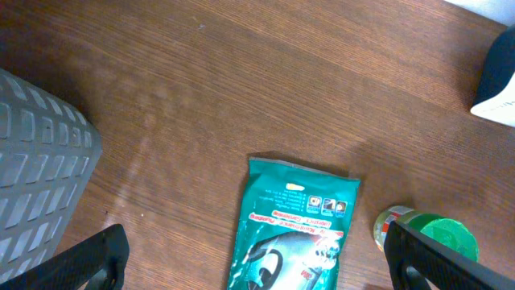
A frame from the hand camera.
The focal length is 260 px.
If the column index for the green packet at (x=299, y=198) were accidentally copied from the green-lidded jar, would it be too small or too large, with columns numbered left to right?
too large
Imagine a barrier running down the left edge of the frame. Which would be nearer to it sideways, the green packet at (x=299, y=198) or the green-lidded jar?
the green packet
